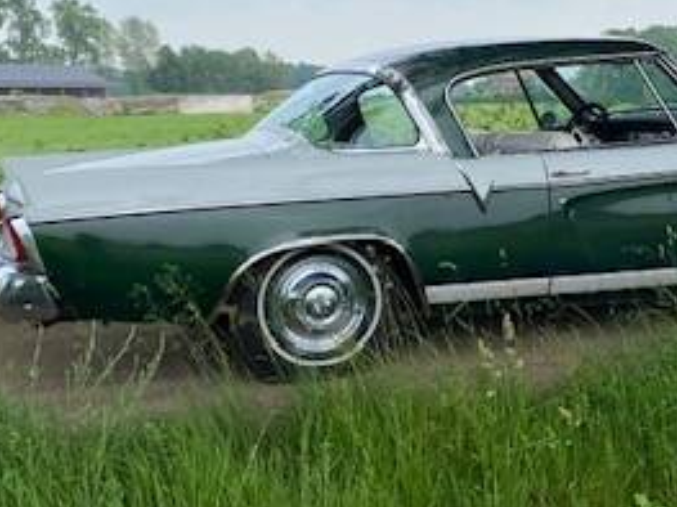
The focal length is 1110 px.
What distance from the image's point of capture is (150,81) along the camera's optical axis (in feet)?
85.2

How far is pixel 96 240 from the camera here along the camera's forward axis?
430cm

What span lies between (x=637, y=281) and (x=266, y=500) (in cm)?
244

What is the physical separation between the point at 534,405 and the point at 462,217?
1209mm

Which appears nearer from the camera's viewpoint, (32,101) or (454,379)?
(454,379)

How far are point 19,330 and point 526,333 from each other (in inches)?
108

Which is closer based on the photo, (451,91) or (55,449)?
(55,449)

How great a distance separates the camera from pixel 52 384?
4.96 meters

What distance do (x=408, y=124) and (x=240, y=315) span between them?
1079mm

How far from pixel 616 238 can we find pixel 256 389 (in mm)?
1681

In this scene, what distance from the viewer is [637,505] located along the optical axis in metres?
2.83

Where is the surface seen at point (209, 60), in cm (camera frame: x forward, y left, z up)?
(2224, 244, 376)

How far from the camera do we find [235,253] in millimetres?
4449

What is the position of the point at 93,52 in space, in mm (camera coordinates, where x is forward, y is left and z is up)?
(62567, 12908, 10836)

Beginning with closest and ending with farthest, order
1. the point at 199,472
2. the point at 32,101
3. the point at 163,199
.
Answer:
the point at 199,472
the point at 163,199
the point at 32,101

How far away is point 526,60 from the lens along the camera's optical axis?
5.05 m

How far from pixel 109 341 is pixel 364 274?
176 centimetres

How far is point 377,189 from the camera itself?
456cm

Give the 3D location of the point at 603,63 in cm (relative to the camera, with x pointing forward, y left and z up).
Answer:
(517, -126, 91)

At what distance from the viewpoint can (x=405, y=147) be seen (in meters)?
4.76

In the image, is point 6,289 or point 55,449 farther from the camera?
point 6,289

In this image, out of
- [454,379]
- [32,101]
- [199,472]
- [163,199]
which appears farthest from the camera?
[32,101]

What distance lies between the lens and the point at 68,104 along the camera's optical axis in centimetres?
1262
